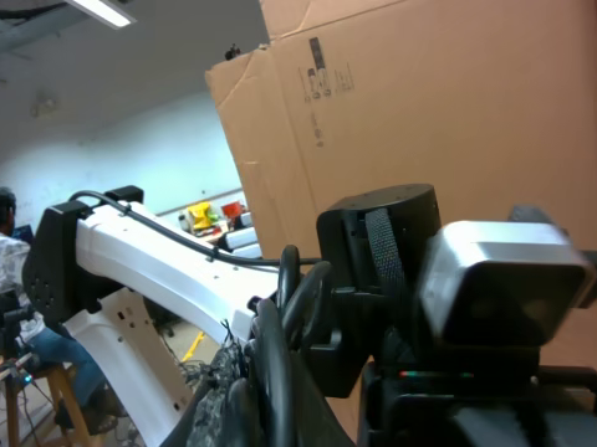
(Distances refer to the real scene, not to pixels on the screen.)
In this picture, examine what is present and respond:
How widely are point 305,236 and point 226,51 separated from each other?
9.628 ft

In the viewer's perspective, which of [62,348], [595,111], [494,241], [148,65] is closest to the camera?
[494,241]

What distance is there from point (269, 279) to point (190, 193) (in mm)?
3339

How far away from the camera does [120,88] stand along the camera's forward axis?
3.35 m

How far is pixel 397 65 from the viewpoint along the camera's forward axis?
0.85 meters

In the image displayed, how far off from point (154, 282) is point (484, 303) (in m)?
0.25

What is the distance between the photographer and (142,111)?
11.128 ft

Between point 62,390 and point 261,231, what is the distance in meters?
1.36

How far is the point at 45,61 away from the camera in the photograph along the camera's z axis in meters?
3.27

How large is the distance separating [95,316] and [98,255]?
0.222 ft

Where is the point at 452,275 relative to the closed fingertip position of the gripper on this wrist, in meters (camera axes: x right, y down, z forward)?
(0.059, -0.017, 0.046)

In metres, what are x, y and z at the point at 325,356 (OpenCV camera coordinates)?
(0.016, 0.080, 0.244)

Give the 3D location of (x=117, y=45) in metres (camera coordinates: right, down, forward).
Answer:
(-1.533, -1.511, 3.298)

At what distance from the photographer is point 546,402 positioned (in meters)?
0.15

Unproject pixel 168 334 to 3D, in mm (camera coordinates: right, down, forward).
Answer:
(-1149, 982, 3497)

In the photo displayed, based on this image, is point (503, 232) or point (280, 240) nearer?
point (503, 232)

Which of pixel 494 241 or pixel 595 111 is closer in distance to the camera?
pixel 494 241

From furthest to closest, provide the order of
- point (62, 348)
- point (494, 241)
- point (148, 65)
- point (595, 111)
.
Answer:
point (148, 65)
point (62, 348)
point (595, 111)
point (494, 241)

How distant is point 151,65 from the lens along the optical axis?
3342 mm

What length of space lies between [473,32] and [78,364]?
1836 millimetres

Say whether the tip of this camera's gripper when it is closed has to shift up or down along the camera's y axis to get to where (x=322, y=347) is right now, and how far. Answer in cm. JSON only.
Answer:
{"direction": "down", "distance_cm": 4.0}

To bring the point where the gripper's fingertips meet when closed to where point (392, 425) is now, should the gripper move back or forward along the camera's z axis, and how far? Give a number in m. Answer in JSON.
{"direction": "forward", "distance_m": 0.058}

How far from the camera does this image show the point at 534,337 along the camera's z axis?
152 mm

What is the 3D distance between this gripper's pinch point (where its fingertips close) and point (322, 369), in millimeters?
162

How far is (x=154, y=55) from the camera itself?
333.2 cm

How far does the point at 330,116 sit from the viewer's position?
34.00 inches
